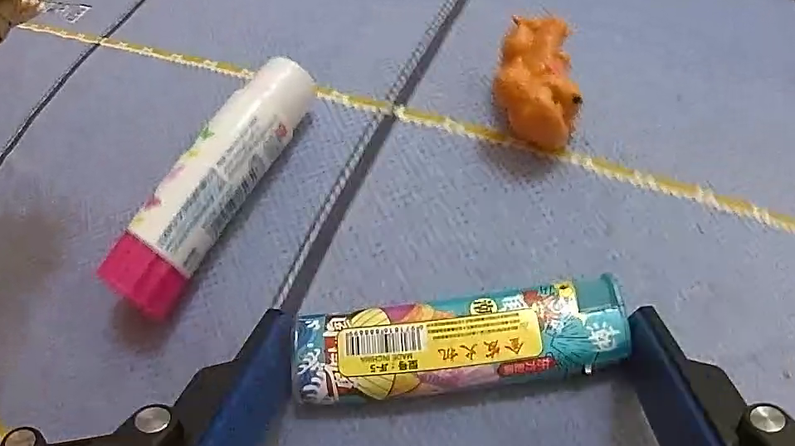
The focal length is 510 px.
Operator: Scanning sideways across the image, starting from which edge, right or left, would the orange crumpled scrap @ <538, 84> turn up sooner?
Robot: right
Operator: If your gaze crosses the photo side to side and lands on the teal printed tube @ <461, 349> later than the glue stick @ <212, 183>, which edge is it heading toward, right or left?
Robot: right
Operator: If the photo were rotated 90 degrees counterclockwise, would the teal printed tube @ <461, 349> appear above or below the glue stick @ <212, 183>?
Robot: above
Operator: If one sentence says the orange crumpled scrap @ <538, 84> is not left of centre and another says the orange crumpled scrap @ <538, 84> is not right of centre, which sentence is wrong, the first or the second?
Robot: the second
Operator: If a horizontal line sweeps down the photo from its top edge, which would it touch first, the orange crumpled scrap @ <538, 84> or the teal printed tube @ <461, 349>?
Robot: the orange crumpled scrap
